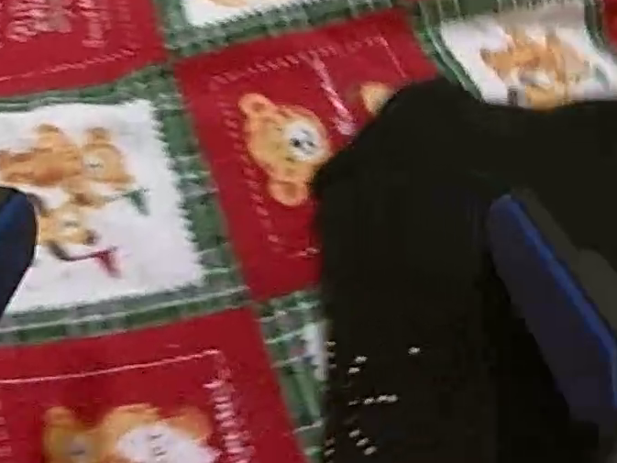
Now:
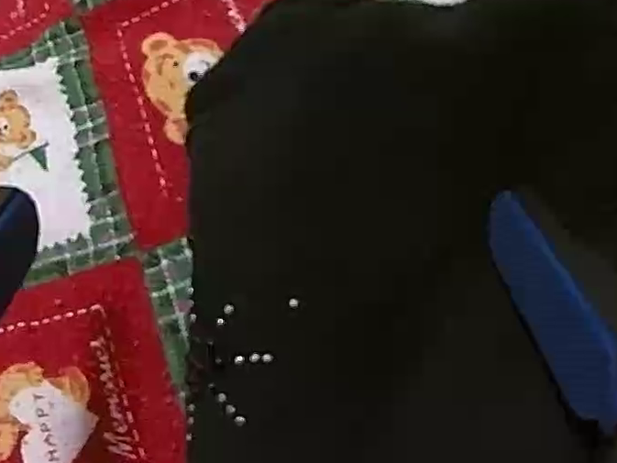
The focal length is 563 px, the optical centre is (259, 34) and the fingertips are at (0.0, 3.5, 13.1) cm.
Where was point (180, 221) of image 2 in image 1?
[295, 277]
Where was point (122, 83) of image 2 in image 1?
[224, 139]
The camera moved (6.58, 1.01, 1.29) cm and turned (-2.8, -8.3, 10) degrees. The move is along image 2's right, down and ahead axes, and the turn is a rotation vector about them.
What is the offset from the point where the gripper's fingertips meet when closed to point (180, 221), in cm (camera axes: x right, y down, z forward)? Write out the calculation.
In image 1: (295, 277)
Lens distortion: large, but it mostly cancels out here
With the camera's turn undone = (295, 277) rotated by (2.8, 8.3, -10) degrees = (416, 234)
Shift in x = 416 - 180 = 236 px
Pixels from centre = 416 - 259 = 157 px
Depth = (focal length × move right - pixels from centre × move ahead) / shift = (563 × 6.58 - 157 × 1.29) / 236 = (3704.54 - 202.53) / 236 = 3502.01 / 236 = 14.8 cm
Right of the camera ≈ -2.2 cm
Down from the camera ≈ 5.1 cm
Offset = (right, down, depth) - fingertips = (-2.2, 5.1, 14.8) - (0.0, 3.5, 13.1) = (-2.2, 1.6, 1.7) cm
Between the fingers? no
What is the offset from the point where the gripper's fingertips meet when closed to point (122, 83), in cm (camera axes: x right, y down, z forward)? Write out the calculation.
In image 1: (224, 139)
Lens distortion: small
With the camera's turn undone = (224, 139) rotated by (2.8, 8.3, -10) degrees = (322, 109)
Shift in x = 322 - 122 = 200 px
Pixels from centre = 322 - 259 = 63 px
Depth = (focal length × move right - pixels from centre × move ahead) / shift = (563 × 6.58 - 63 × 1.29) / 200 = (3704.54 - 81.27) / 200 = 3623.27 / 200 = 18.1 cm
Right of the camera = (x - centre x) × depth / focal length = (122 - 259) × 18.1 / 563 = -4.4 cm
Down from the camera = (y - centre y) × depth / focal length = (83 - 34) × 18.1 / 563 = 1.6 cm
Offset = (right, down, depth) - fingertips = (-4.4, 1.6, 18.1) - (0.0, 3.5, 13.1) = (-4.4, -1.9, 5.0) cm
Between the fingers? no
